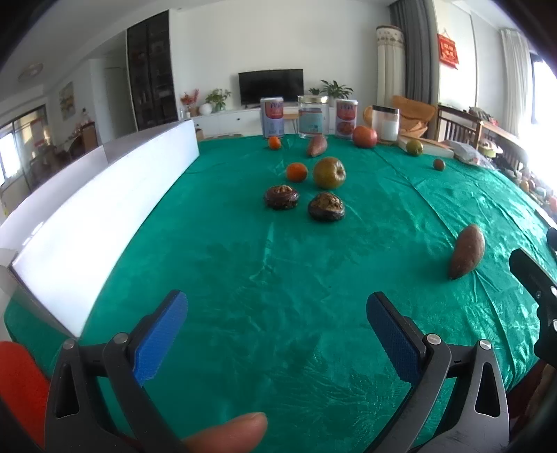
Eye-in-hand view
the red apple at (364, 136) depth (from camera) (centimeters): 47.9
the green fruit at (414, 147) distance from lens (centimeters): 45.6
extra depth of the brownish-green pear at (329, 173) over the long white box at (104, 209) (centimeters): 10.4
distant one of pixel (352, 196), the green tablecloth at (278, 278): pixel (352, 196)
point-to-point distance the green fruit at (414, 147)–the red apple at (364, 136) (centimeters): 14.8
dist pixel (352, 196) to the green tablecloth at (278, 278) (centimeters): 17.9
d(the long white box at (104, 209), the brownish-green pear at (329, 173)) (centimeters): 29.4
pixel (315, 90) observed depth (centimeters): 246.1
